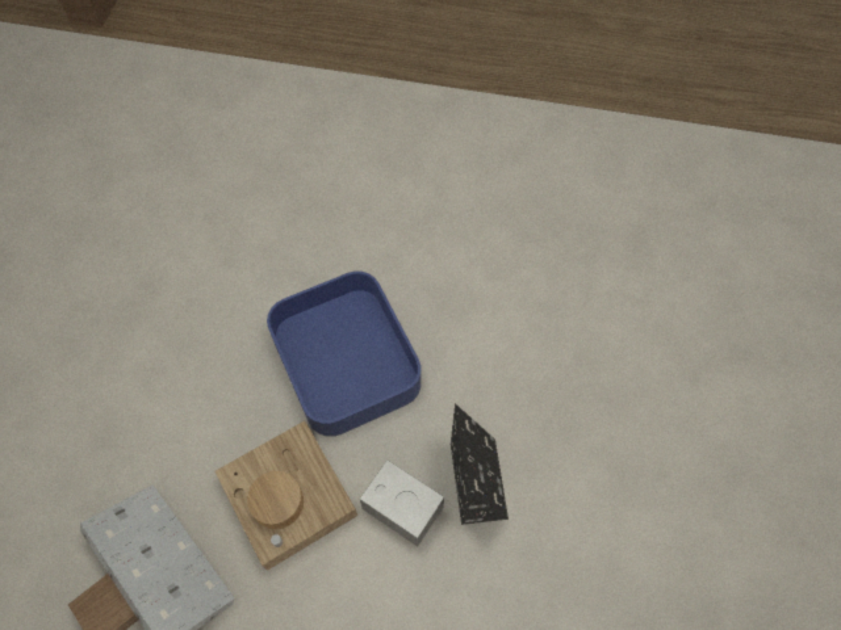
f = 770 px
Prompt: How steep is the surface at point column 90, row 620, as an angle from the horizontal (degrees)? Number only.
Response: 0

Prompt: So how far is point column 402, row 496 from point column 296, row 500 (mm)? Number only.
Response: 108

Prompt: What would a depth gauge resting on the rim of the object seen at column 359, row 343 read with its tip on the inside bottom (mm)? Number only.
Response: 41

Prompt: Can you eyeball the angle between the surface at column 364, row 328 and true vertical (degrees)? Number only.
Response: 90

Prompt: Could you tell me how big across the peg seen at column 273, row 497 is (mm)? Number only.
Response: 54

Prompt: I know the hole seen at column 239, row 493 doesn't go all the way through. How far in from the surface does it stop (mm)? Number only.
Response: 8

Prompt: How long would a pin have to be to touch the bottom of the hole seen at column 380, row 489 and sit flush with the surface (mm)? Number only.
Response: 4

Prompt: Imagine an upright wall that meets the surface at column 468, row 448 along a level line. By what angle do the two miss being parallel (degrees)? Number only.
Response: 22

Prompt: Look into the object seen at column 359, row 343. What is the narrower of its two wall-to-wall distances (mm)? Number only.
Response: 131

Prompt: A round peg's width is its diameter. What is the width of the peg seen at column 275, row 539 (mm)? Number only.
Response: 10

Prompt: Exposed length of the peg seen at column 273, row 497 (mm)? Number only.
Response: 24

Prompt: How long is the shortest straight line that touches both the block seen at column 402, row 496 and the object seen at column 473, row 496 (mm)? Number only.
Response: 17

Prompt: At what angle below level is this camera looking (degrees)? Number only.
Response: 63

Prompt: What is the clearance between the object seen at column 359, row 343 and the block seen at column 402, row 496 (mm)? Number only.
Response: 61

